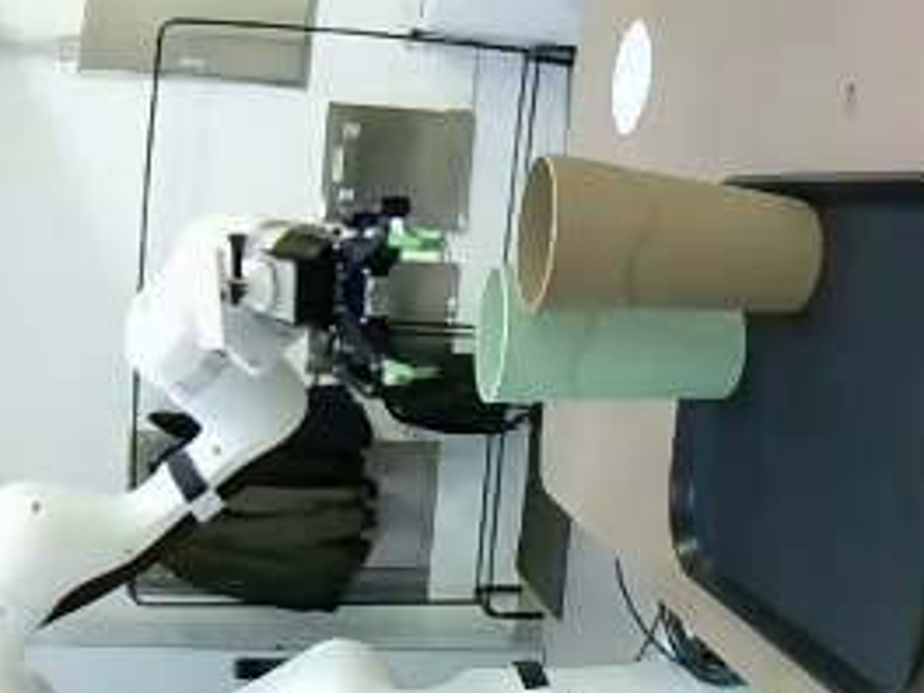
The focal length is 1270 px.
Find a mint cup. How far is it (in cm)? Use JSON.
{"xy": [530, 355], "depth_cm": 73.3}
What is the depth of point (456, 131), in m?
4.270
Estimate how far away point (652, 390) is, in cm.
78.6
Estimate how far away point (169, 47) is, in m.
3.928
